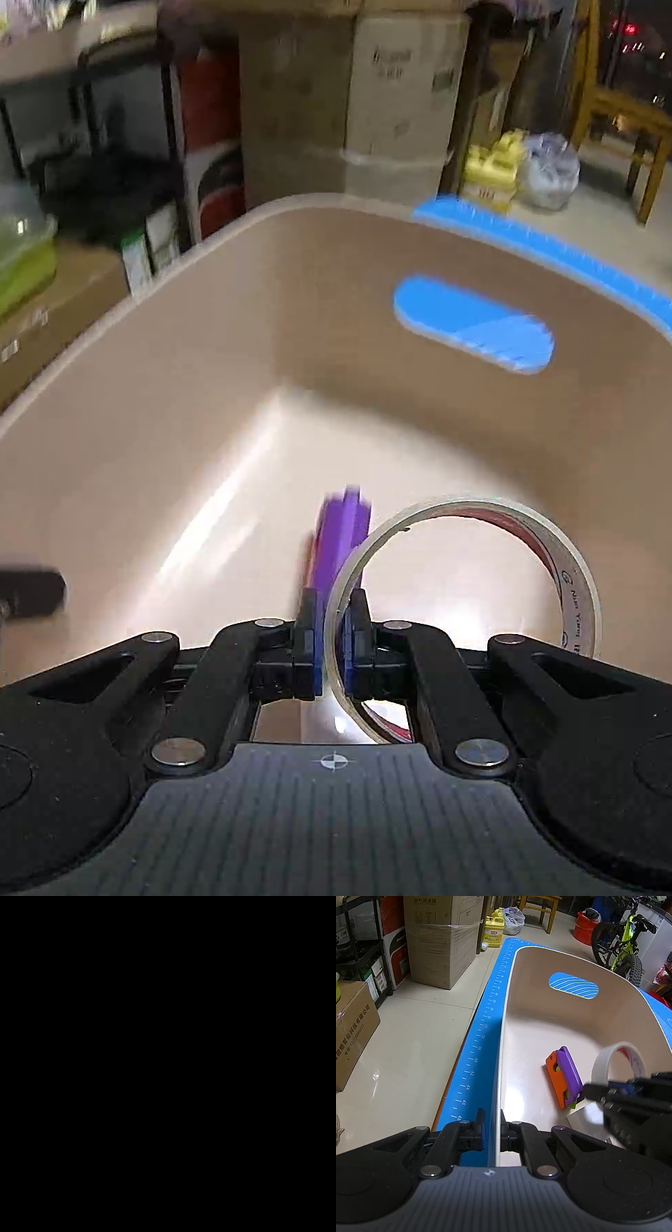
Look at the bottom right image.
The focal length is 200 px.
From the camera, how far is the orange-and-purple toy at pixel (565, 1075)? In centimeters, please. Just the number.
22.6
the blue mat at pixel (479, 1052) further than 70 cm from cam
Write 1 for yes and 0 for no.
0
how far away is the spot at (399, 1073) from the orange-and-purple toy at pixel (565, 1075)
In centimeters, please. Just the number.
65.6
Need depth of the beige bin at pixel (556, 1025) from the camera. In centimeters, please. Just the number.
31.1
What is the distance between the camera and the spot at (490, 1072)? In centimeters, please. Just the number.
25.1
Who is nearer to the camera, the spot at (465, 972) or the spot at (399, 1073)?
spot at (399, 1073)
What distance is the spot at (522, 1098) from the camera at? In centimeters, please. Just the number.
23.7
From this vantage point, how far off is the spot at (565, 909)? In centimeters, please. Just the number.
221.4
